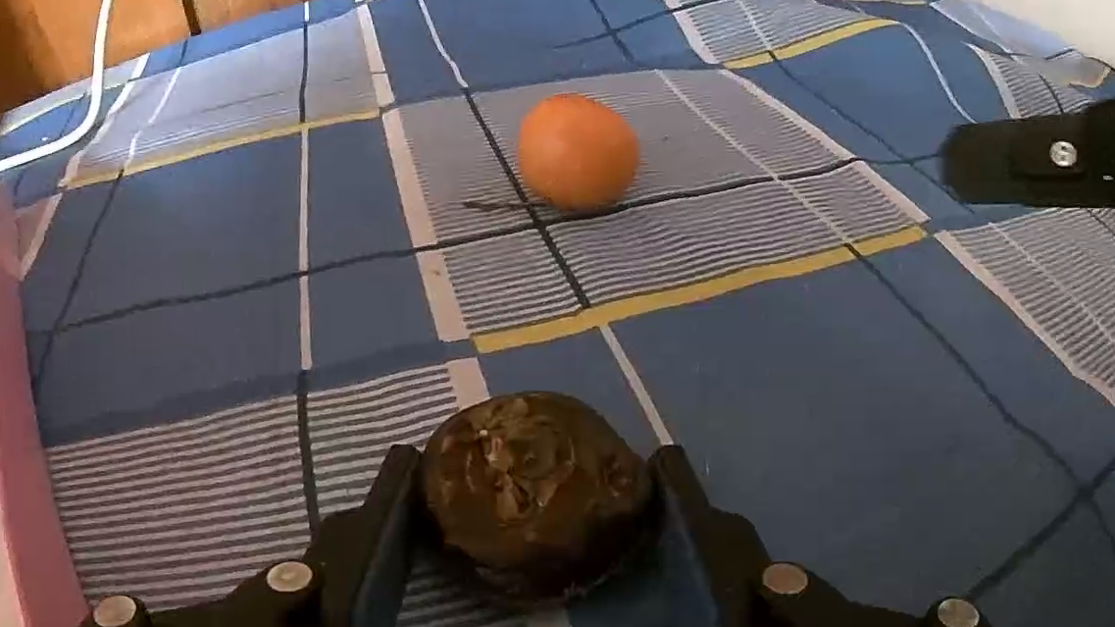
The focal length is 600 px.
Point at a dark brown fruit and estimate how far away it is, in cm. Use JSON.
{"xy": [540, 499], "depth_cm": 9.5}
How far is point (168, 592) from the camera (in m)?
0.10
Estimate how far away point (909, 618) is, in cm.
6.5
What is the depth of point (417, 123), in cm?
25.1
